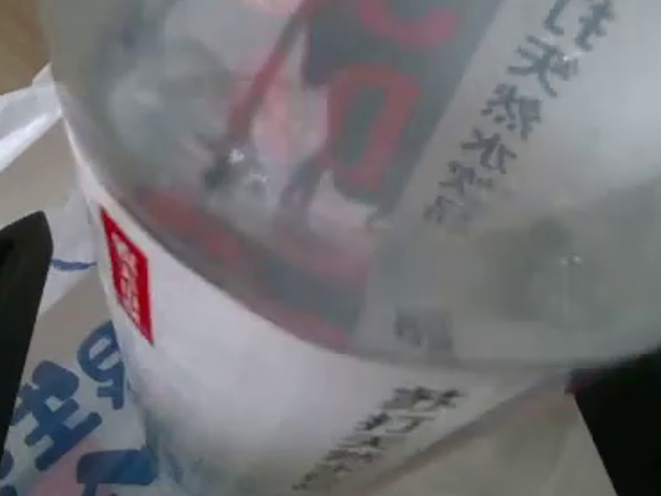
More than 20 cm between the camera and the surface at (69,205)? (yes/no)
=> No.
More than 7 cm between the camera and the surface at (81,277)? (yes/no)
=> Yes.
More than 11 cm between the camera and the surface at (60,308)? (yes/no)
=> Yes.
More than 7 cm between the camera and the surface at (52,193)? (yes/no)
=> Yes.
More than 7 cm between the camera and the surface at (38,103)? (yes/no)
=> Yes.
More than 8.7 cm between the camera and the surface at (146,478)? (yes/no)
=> Yes.
